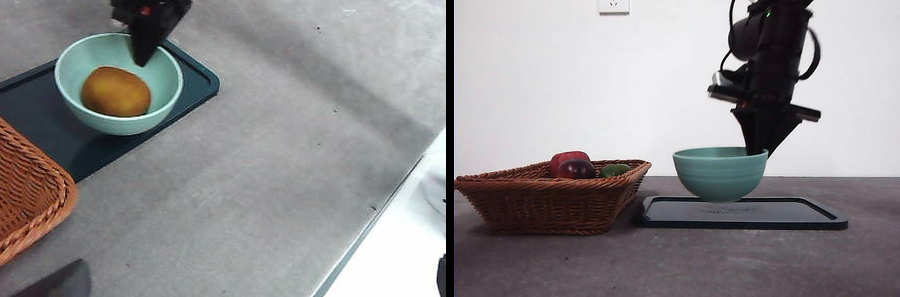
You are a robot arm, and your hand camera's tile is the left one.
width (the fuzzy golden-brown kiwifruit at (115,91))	74 mm
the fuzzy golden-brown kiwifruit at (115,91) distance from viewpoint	509 mm
